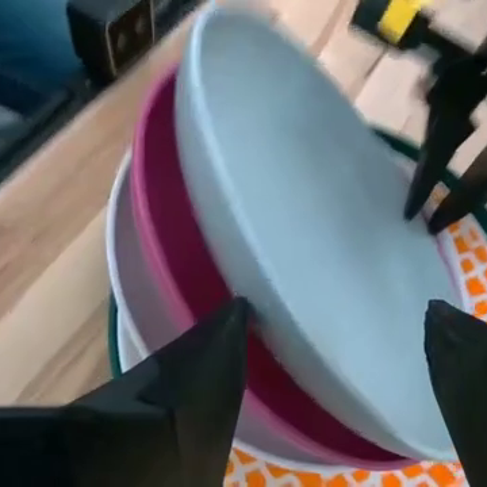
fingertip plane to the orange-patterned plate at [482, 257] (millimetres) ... 164
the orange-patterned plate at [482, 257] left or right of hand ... right
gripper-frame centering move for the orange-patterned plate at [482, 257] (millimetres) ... right: 107 / down: 49
